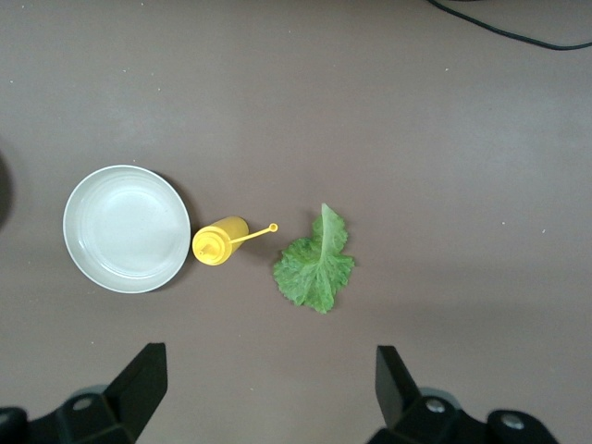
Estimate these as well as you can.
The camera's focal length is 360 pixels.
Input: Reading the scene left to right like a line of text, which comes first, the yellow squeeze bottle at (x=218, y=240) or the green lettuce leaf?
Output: the yellow squeeze bottle
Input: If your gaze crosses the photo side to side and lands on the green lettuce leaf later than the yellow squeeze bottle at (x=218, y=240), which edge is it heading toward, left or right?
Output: right
